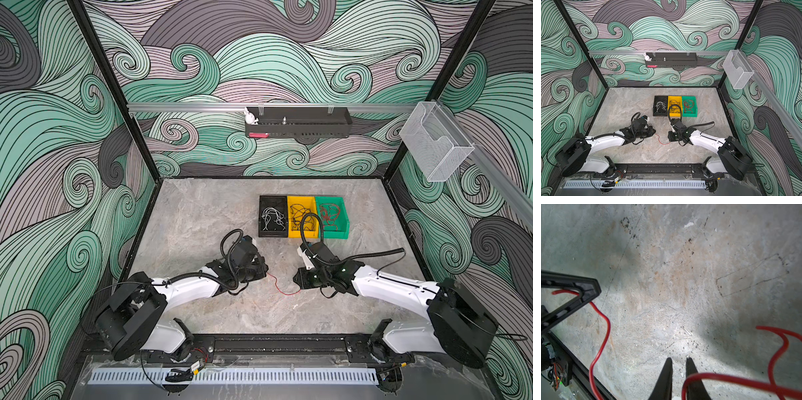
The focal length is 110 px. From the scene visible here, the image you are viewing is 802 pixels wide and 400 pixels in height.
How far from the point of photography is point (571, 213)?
249 mm

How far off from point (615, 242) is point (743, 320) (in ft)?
0.694

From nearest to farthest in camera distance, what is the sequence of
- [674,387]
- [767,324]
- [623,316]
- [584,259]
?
[767,324] → [674,387] → [623,316] → [584,259]

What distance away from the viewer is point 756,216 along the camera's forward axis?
0.304ft

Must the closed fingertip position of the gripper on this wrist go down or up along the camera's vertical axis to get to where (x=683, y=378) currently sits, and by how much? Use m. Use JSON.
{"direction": "down", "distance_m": 0.043}

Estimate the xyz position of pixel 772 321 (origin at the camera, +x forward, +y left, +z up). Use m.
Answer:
(0.092, -0.090, -0.016)

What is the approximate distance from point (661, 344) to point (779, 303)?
5.32 inches

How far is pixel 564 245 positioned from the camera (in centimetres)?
27.4

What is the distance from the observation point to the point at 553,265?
1.016ft

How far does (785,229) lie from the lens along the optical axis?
3.29 inches

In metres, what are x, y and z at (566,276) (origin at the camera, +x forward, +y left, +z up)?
(0.106, 0.095, 0.022)

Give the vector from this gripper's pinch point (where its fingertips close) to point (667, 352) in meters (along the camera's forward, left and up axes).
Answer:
(0.055, 0.010, -0.014)

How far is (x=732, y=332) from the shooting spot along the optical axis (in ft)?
0.357

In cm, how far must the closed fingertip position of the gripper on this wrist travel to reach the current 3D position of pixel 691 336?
4.2

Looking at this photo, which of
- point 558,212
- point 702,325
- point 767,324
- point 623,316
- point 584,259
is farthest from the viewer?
point 558,212

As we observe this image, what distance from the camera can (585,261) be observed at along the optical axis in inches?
9.22

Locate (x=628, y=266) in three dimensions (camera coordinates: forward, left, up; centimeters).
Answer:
(17.5, 6.6, 5.1)

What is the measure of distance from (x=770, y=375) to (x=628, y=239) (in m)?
0.230

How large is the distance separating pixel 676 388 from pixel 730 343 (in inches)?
3.64

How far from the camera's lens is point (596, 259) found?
215 millimetres

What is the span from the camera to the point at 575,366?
282 mm

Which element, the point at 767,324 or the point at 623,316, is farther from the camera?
the point at 623,316

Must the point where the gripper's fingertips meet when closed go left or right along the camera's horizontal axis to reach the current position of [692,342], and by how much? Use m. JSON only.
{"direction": "right", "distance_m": 0.021}

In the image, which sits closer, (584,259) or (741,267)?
(741,267)

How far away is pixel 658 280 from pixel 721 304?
8.4 centimetres

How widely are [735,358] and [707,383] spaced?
0.149 feet

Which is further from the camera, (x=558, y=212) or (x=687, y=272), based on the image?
(x=558, y=212)
